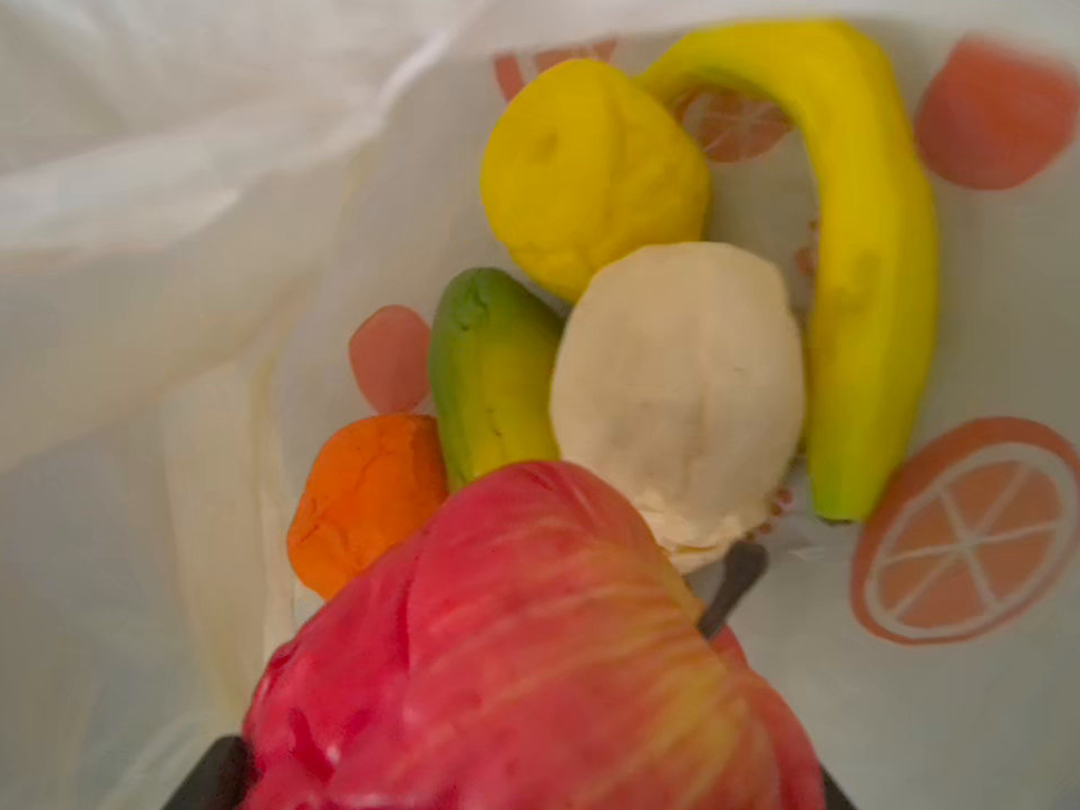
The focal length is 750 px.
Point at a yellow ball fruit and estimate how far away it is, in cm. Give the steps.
Location: (592, 172)
Endpoints: (489, 221), (681, 126)
Size in pixels = √((681 − 489)² + (221 − 126)²) = 214 px
Physical size ≈ 6.2 cm
Distance = focal length × physical size ÷ size in pixels = 750 × 6.2 ÷ 214 = 21.7 cm
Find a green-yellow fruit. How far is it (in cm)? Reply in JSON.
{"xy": [488, 375], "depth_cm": 22.6}
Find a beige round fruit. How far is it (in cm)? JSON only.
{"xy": [679, 388], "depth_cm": 18.1}
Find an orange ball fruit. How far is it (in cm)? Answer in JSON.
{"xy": [366, 514], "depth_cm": 24.2}
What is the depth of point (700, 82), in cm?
22.8
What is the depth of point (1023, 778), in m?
0.175
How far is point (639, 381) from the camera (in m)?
0.184
